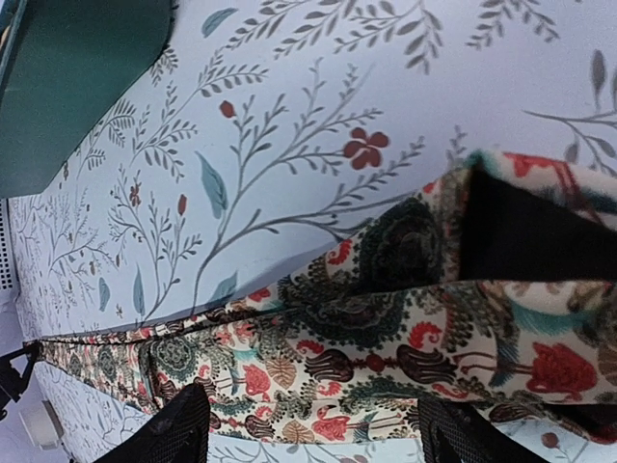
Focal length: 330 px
In camera coordinates, the surface at 337,304 has a depth of 3.8 inches.
The surface at 379,293 lies at a distance from the surface at 451,361 of about 1.1 inches.
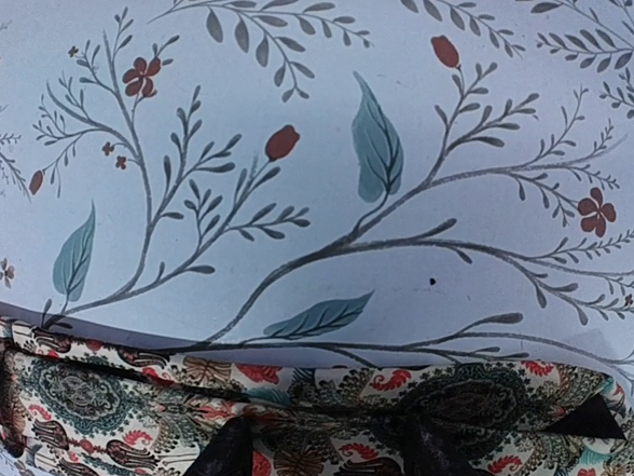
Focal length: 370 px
In camera coordinates, the surface at 157,275 has a depth of 3.8 inches.
The surface at 618,245 lies at a distance from the surface at 157,275 of about 5.4 inches.
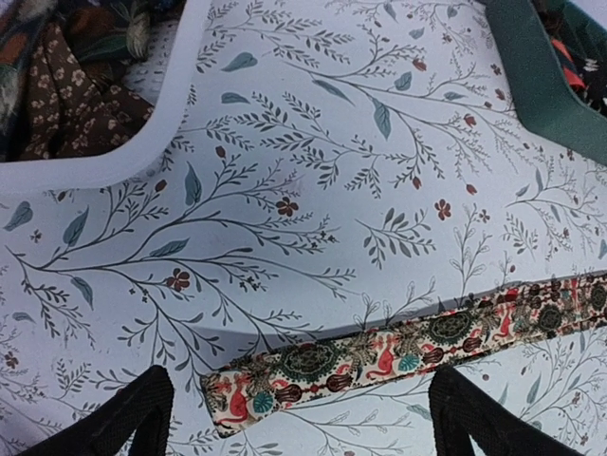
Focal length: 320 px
In camera coordinates, the surface at 63,333 has a depth of 7.1 inches.
The surface at 466,212 lies at a distance from the surface at 309,233 of about 5.4 inches.
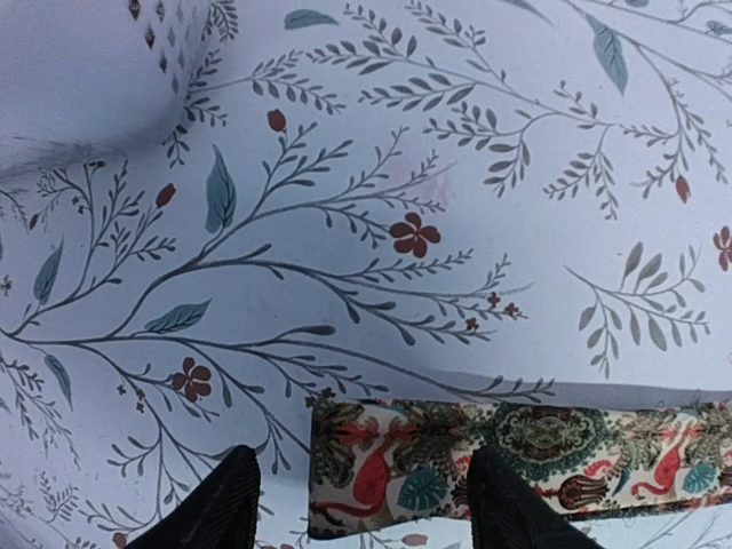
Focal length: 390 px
In camera coordinates, the surface at 679,300 has a depth of 4.3 inches.
The surface at 679,300 lies at a distance from the surface at 462,33 of about 5.0 inches.
